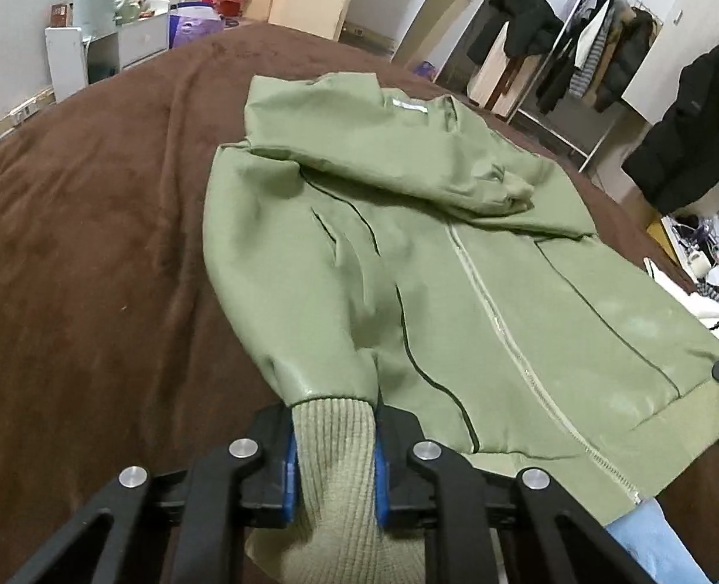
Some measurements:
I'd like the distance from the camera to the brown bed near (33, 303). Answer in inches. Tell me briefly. Depth: 7.6 inches.
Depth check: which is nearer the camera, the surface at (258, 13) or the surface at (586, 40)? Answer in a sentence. The closer one is the surface at (586, 40).
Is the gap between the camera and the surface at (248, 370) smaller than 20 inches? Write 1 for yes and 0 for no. 1
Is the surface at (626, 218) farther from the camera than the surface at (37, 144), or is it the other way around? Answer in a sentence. The surface at (626, 218) is farther.
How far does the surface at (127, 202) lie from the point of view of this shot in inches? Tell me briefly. Looks like 10.8 inches.
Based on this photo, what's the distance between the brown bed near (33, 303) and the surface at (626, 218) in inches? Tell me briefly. Looks like 40.3 inches.
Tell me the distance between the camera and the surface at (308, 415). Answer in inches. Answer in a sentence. The surface at (308, 415) sits about 3.6 inches away.
